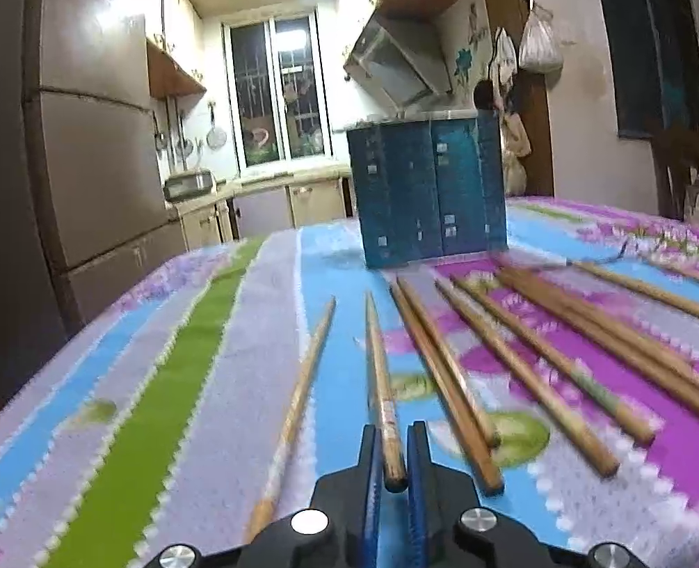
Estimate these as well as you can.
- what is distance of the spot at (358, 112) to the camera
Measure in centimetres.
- approx. 334.0 centimetres
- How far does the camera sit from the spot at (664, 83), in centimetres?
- approx. 148.0 centimetres
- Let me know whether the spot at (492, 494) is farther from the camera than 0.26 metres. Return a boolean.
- false
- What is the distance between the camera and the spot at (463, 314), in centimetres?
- approx. 26.2 centimetres
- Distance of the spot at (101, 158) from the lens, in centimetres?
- approx. 80.7 centimetres
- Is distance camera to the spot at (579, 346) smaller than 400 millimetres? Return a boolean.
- true
